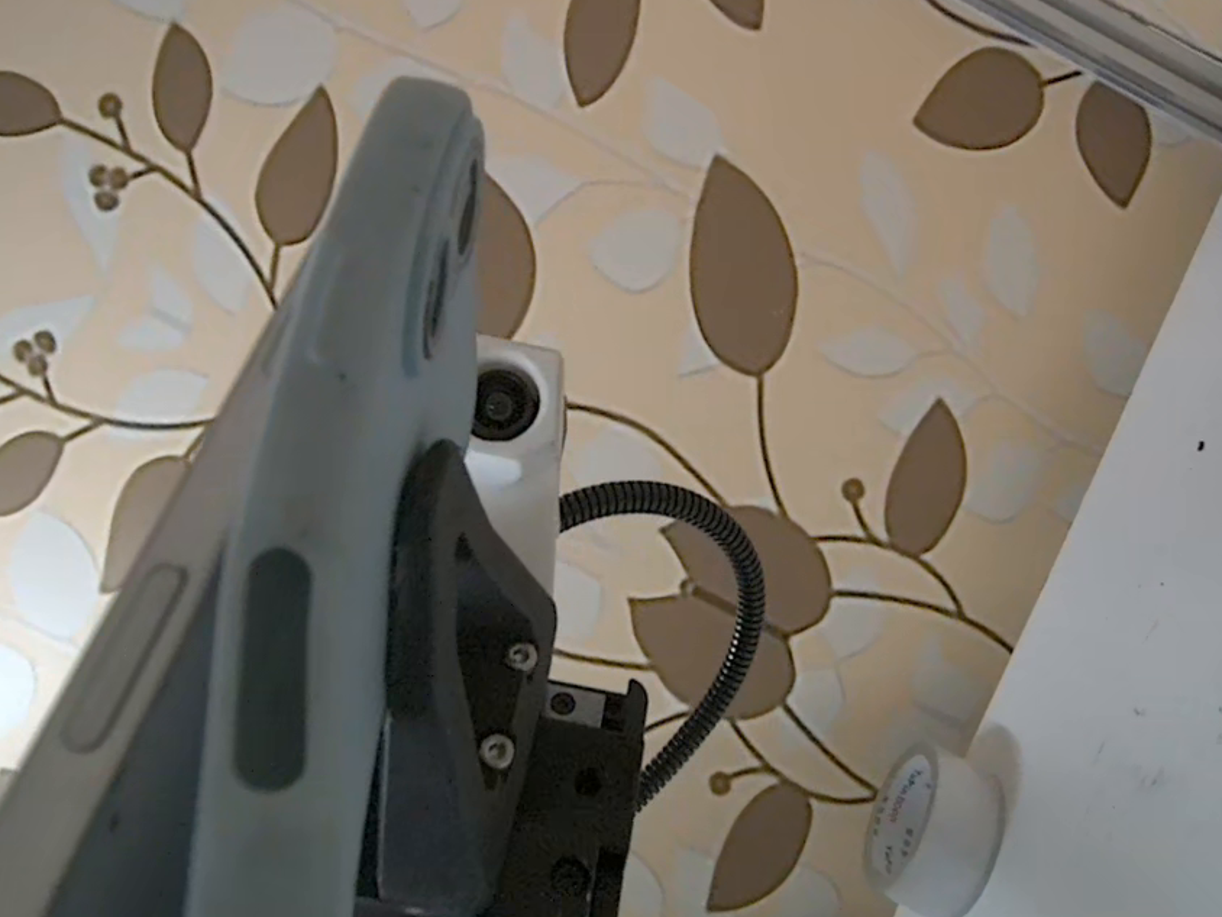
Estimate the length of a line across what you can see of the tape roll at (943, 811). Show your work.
Real size: about 9.0 cm
Edge pixels: (901, 904), (968, 762)
Apparent size = sqrt((968 - 901)^2 + (904 - 762)^2) = 157 px
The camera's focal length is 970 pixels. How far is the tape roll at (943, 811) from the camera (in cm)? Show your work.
Distance = focal length * real size / apparent size = 970 * 9.0 / 157 = 55.6 cm
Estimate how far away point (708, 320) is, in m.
0.736
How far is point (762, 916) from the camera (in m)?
0.753
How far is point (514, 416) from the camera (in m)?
0.259
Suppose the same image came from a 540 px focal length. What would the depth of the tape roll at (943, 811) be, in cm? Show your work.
Distance = focal length * real size / apparent size = 540 * 9.0 / 157 = 31.0 cm
